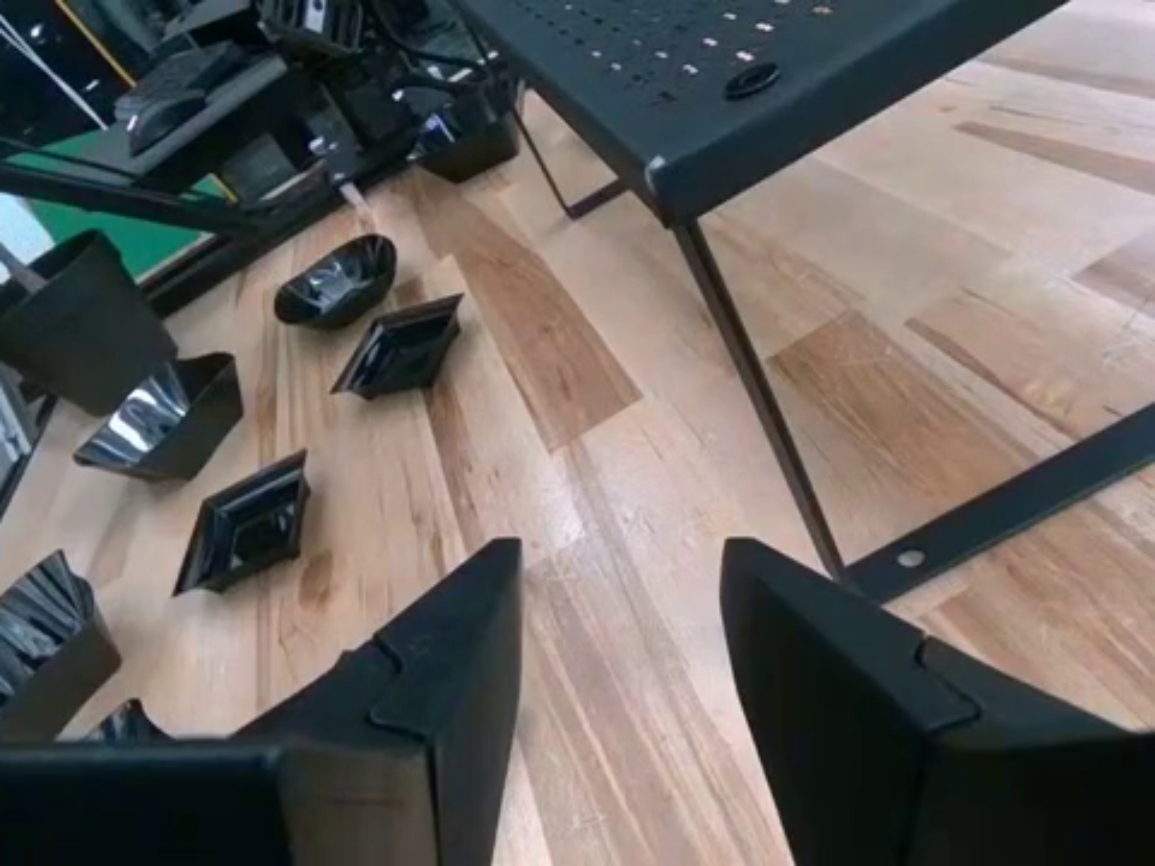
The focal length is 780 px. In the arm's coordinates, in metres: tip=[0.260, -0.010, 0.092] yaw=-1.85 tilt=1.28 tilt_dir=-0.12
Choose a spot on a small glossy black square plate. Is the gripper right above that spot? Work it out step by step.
Small glossy black square plate: pixel (403, 350)
Going straight down, the gripper lands at: (836, 853)
Error right in the picture ≈ -0.147 m
Error up in the picture ≈ 0.266 m
Picture right, in the arm's axes = (cos(yaw), sin(yaw)) = (cos(-1.85), sin(-1.85)) = (-0.276, -0.961)
Picture up, in the arm's axes = (-sin(yaw), cos(yaw)) = (0.961, -0.276)
Move = error right × picture right + error up × picture up = -0.147 × (-0.276, -0.961) + 0.266 × (0.961, -0.276) = (0.296, 0.068) m
Target = tip + move = (0.260, -0.010) + (0.296, 0.068) = (0.556, 0.058) m
Length of the move = √(0.296² + 0.068²) = 0.304 m
Lined up (within 0.02 m)? 0.304 ≥ 0.02, so no
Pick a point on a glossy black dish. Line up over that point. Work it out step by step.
Glossy black dish: pixel (338, 289)
Going straight down, the gripper lands at: (836, 853)
Error right in the picture ≈ -0.207 m
Error up in the picture ≈ 0.361 m
Picture right, in the arm's axes = (cos(yaw), sin(yaw)) = (cos(-1.85), sin(-1.85)) = (-0.276, -0.961)
Picture up, in the arm's axes = (-sin(yaw), cos(yaw)) = (0.961, -0.276)
Move = error right × picture right + error up × picture up = -0.207 × (-0.276, -0.961) + 0.361 × (0.961, -0.276) = (0.404, 0.099) m
Target = tip + move = (0.260, -0.010) + (0.404, 0.099) = (0.664, 0.089) m
Length of the move = √(0.404² + 0.099²) = 0.416 m
Lined up before the move (within 0.02 m)? 0.416 ≥ 0.02, so no
